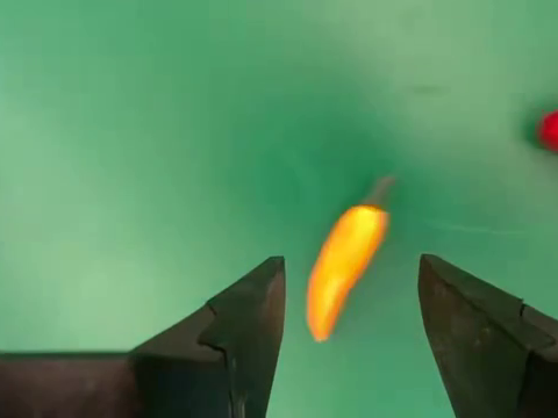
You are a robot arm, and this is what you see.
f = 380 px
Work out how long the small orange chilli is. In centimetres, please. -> 6.4 centimeters
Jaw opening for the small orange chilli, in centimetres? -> 1.8 centimeters
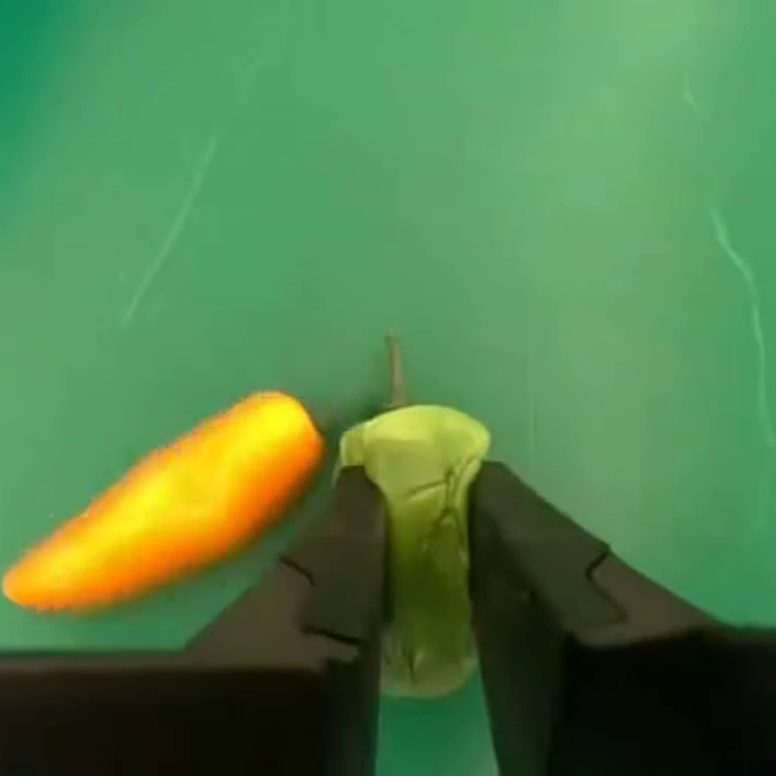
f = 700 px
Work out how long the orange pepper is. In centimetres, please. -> 5.3 centimeters
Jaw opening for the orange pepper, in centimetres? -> 2.0 centimeters
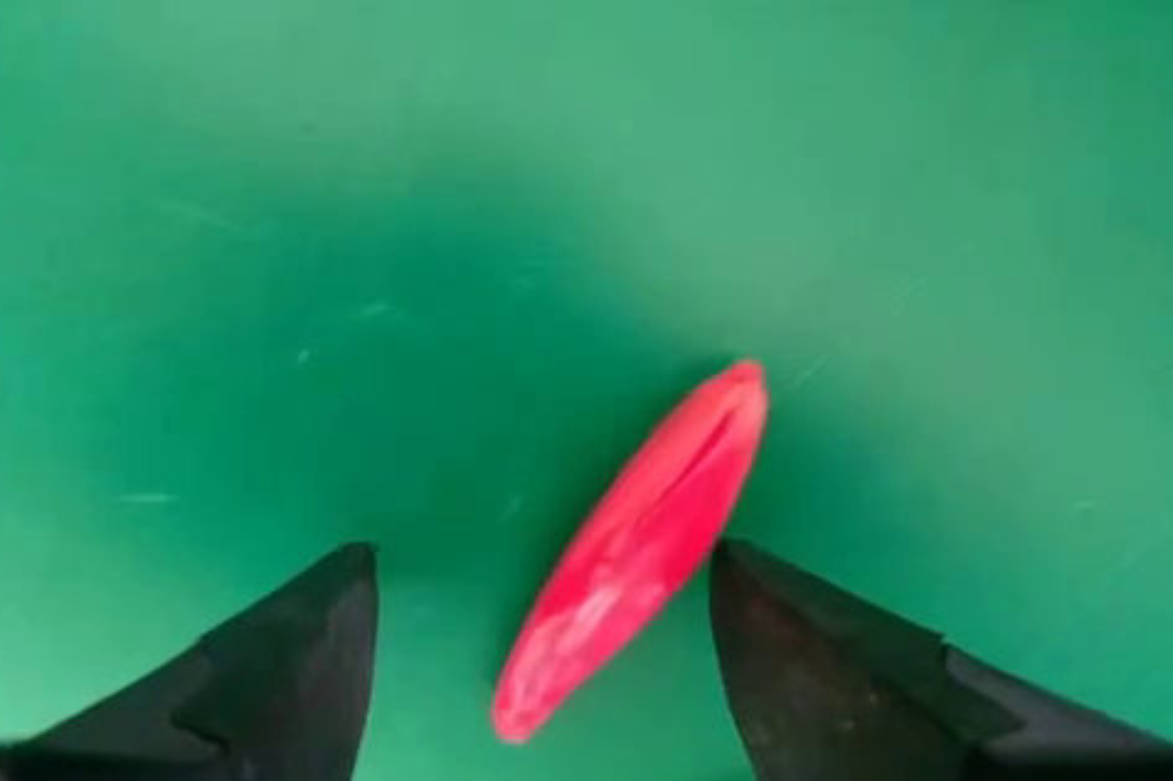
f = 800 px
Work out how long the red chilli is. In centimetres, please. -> 6.5 centimeters
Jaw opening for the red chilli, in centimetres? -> 1.7 centimeters
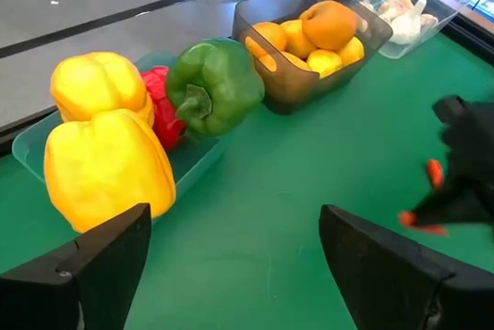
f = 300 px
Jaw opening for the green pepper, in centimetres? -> 7.3 centimeters
